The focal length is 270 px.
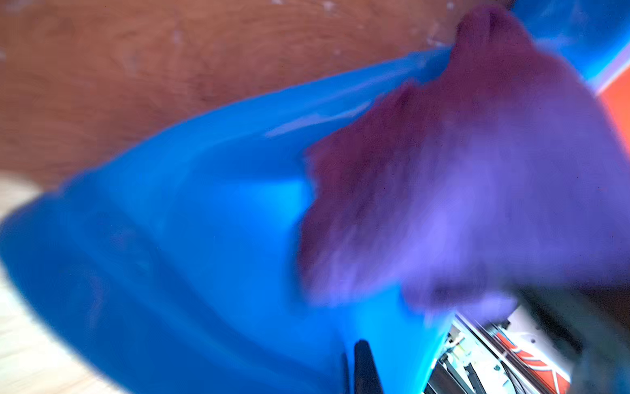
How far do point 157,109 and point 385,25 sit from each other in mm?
103

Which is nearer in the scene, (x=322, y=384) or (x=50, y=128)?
(x=50, y=128)

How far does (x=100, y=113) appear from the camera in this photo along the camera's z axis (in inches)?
2.78

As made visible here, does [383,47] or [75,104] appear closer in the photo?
[75,104]

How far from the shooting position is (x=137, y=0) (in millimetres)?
66

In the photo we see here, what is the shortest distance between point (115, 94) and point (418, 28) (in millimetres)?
140

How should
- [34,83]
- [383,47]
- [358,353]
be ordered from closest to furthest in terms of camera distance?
[34,83], [358,353], [383,47]

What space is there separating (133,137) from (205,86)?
0.075 ft

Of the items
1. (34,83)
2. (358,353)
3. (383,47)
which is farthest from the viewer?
(383,47)

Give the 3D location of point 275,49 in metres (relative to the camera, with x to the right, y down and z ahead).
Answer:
(-0.013, -0.046, 0.093)

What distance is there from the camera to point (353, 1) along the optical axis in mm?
106

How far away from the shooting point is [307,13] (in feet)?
0.313

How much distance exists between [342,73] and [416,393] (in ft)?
0.441

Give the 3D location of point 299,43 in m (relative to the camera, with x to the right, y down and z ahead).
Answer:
(-0.005, -0.051, 0.098)

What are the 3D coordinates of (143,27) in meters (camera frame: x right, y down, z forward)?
(-0.039, -0.037, 0.068)

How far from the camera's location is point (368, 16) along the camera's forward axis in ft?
0.378

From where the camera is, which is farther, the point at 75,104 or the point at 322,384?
the point at 322,384

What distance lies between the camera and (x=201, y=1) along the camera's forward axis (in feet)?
0.241

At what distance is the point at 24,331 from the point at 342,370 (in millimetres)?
90

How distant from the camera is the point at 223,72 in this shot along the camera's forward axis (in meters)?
0.085

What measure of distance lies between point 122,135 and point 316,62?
0.222 ft

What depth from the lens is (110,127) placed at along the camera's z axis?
73 millimetres

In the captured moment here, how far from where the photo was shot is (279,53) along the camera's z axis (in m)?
0.095
